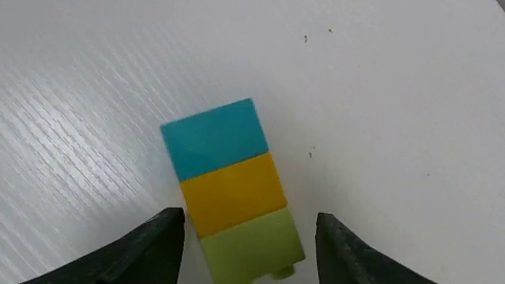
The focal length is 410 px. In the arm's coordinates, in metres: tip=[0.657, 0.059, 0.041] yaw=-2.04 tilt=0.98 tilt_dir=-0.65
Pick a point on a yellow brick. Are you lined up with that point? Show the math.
Yellow brick: pixel (236, 193)
Where the gripper would land if lowered vertically: (246, 221)
Error right in the picture ≈ -0.006 m
Error up in the picture ≈ 0.010 m
Picture right, in the arm's axes = (cos(yaw), sin(yaw)) = (cos(-2.04), sin(-2.04)) = (-0.452, -0.892)
Picture up, in the arm's axes = (-sin(yaw), cos(yaw)) = (0.892, -0.452)
Move = error right × picture right + error up × picture up = -0.006 × (-0.452, -0.892) + 0.010 × (0.892, -0.452) = (0.012, 0.001) m
New position = tip + move = (0.657, 0.059) + (0.012, 0.001) = (0.669, 0.060) m
Distance to move = √(0.012² + 0.001²) = 0.012 m
Lined up (within 0.02 m)? 0.012 < 0.02, so yes
